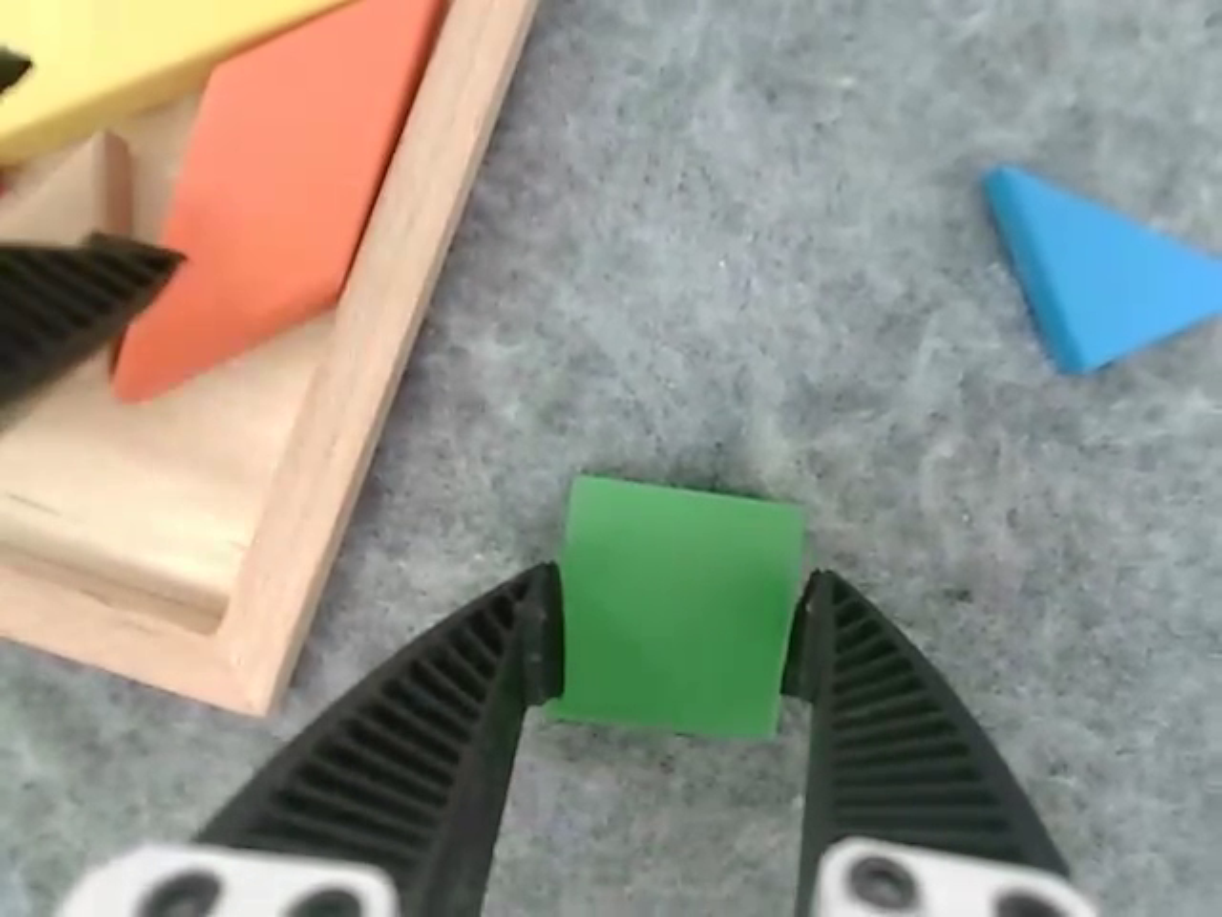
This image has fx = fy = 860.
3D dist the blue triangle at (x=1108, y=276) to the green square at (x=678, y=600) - 0.084m
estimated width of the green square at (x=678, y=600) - 0.034m
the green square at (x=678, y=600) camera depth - 0.129m
